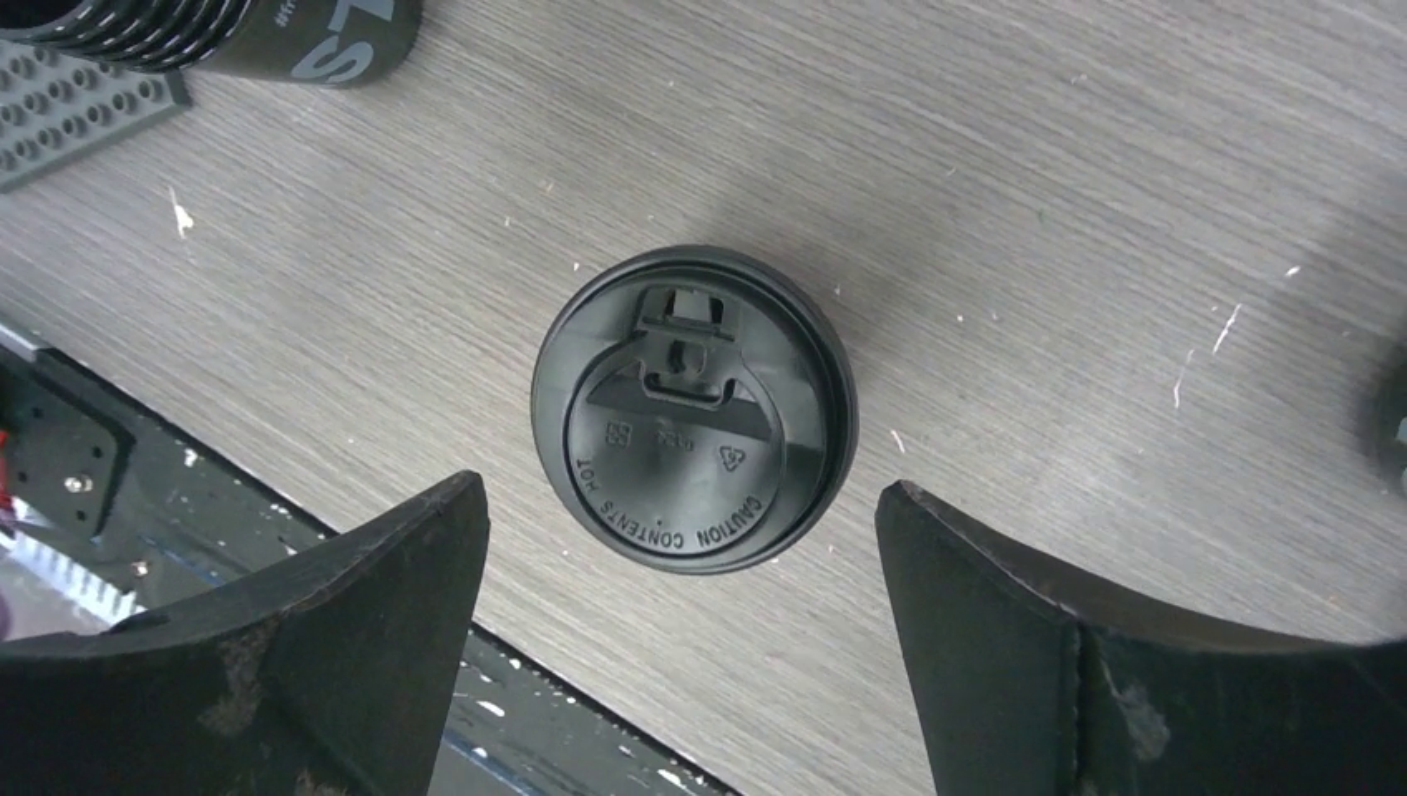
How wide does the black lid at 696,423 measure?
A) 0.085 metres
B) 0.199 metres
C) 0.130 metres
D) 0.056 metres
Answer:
A)
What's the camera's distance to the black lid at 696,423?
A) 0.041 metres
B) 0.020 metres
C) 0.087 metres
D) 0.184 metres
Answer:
D)
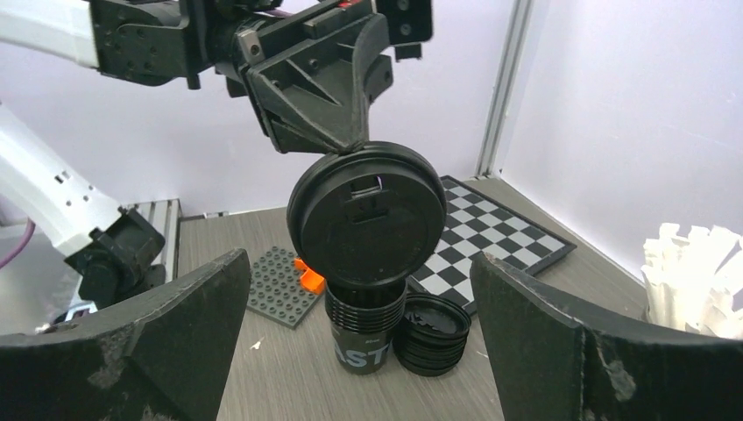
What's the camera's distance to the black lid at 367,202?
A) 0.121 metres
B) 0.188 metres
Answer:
B)
